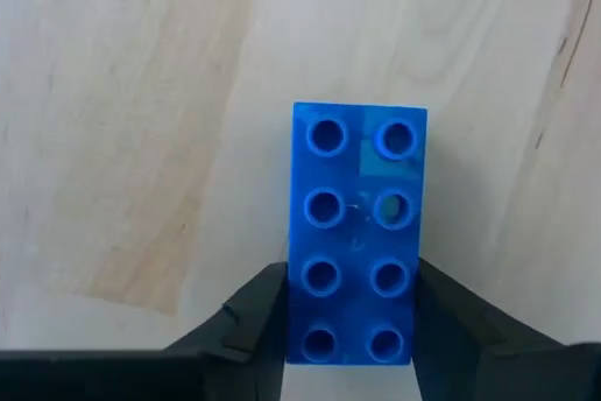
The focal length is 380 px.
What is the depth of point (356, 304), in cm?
8.9
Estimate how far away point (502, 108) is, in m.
0.11
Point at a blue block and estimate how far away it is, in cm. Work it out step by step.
Position in the image: (359, 141)
Edge pixels: (352, 363), (359, 105)
Size in the image = √((359 − 352)² + (363 − 105)²) = 258 px
Real size ≈ 6.0 cm
Depth = focal length × real size / size in the image = 380 × 6.0 / 258 = 8.8 cm
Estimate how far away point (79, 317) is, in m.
0.11
